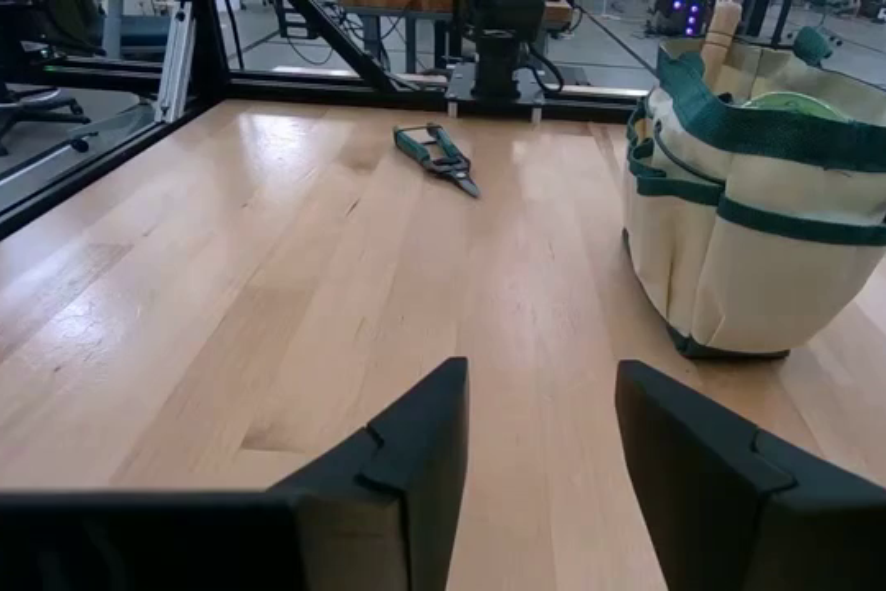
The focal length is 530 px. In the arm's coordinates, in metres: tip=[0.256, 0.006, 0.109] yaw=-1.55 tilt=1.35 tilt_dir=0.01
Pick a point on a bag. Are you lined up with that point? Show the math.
Bag: at (762, 222)
Spot straight below the gripper: below the image
Error right in the image ≈ 0.112 m
Error up in the image ≈ 0.145 m
Image right, in the arm's axes = (cos(yaw), sin(yaw)) = (cos(-1.55), sin(-1.55)) = (0.021, -1.000)
Image up, in the arm's axes = (-sin(yaw), cos(yaw)) = (1.000, 0.021)
Move = error right * image right + error up * image up = 0.112 * (0.021, -1.000) + 0.145 * (1.000, 0.021) = (0.147, -0.109) m
Goal = tip + move = (0.256, 0.006) + (0.147, -0.109) = (0.403, -0.103) m
Distance to move = sqrt(0.147^2 + (-0.109)^2) = 0.183 m
Lined up (within 0.02 m)? 0.183 >= 0.02, so no
